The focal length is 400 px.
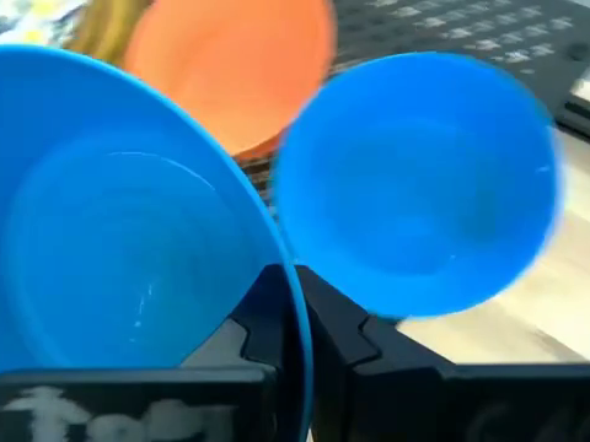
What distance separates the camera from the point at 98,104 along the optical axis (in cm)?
10.2

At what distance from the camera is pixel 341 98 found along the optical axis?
0.618 ft

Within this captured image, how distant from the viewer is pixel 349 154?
208mm

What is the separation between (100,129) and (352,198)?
133mm

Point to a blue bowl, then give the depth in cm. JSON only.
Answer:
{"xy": [75, 247], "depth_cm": 13.1}

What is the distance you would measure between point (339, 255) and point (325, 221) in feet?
0.06

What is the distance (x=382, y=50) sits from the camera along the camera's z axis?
0.792ft

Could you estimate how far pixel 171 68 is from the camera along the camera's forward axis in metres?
0.25

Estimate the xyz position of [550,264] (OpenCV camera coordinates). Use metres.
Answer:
(0.195, 0.033, 0.325)

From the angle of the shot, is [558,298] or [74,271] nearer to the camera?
[74,271]

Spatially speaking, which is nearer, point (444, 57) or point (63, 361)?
point (63, 361)

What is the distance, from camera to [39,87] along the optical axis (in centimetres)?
9.5

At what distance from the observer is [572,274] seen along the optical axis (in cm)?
32.0

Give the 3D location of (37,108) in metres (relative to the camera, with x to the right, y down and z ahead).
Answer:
(-0.071, -0.031, 0.103)

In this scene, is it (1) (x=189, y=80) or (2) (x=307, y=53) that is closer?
(2) (x=307, y=53)

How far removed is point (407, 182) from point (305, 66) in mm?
80

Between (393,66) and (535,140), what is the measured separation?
6.6cm

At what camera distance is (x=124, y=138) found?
0.376 ft
